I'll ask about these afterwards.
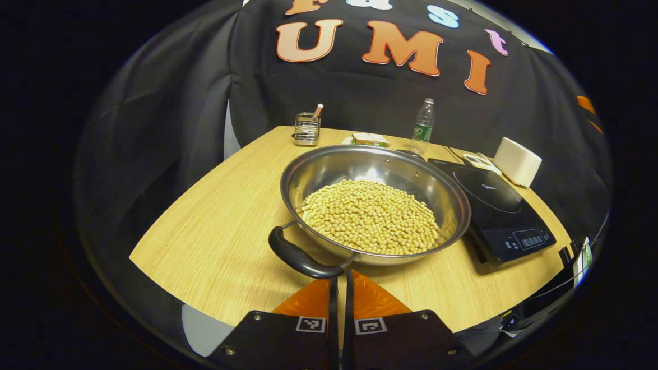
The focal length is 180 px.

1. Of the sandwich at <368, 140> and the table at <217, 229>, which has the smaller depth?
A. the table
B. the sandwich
A
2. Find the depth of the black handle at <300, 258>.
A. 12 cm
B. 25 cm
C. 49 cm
A
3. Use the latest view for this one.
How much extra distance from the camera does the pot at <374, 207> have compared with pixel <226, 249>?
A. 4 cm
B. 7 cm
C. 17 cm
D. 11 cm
B
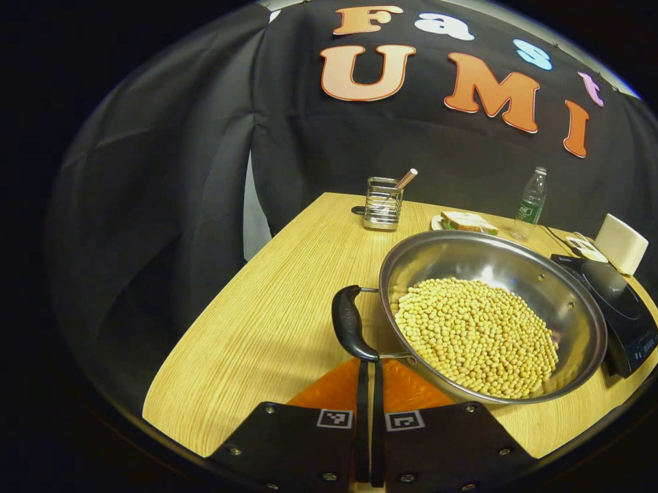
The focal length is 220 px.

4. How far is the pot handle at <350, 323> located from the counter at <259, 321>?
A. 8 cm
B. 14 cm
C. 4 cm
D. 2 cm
B
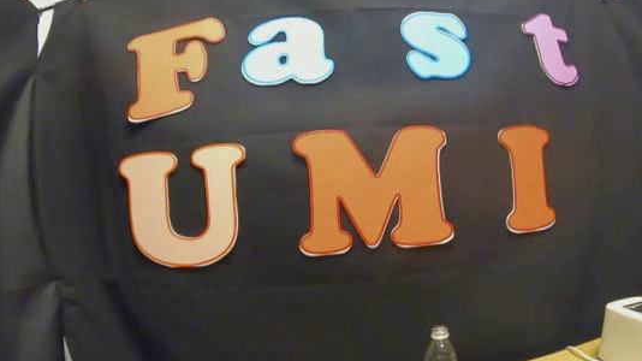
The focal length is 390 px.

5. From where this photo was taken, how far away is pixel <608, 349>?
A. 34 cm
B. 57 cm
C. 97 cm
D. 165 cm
B
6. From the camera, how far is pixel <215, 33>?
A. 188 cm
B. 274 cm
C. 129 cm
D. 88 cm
D
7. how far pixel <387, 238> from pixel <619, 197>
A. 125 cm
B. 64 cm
B
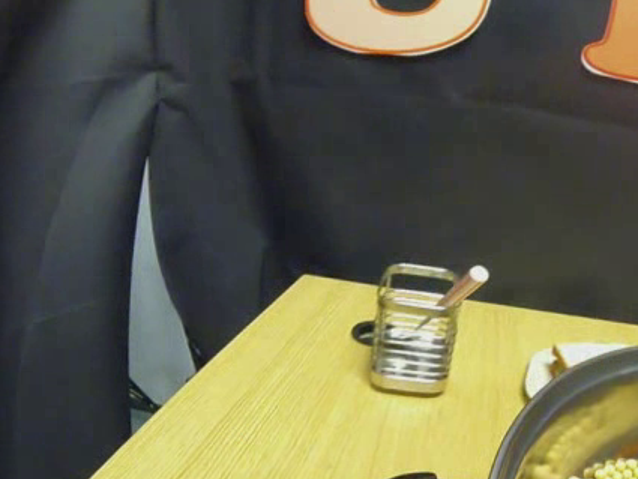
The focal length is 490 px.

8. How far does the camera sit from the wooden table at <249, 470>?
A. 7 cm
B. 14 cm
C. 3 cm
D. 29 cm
D
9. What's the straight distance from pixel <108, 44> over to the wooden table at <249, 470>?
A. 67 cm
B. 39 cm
A
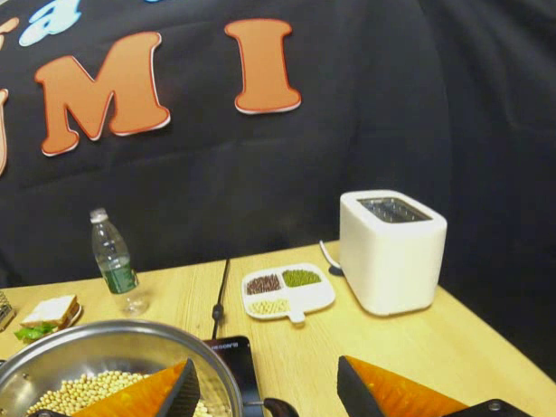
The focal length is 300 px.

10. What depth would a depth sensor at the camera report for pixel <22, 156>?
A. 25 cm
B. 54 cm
B
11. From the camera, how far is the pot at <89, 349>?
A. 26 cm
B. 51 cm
A
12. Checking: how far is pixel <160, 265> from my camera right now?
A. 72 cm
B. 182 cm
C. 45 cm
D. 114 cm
A
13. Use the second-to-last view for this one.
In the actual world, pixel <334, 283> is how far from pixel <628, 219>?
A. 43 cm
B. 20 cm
A
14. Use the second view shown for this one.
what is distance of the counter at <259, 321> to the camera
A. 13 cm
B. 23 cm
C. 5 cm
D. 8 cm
B
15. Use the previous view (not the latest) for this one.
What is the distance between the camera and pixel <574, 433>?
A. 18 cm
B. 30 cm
A
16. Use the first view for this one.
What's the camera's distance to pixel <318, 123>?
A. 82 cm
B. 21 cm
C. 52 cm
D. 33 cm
C
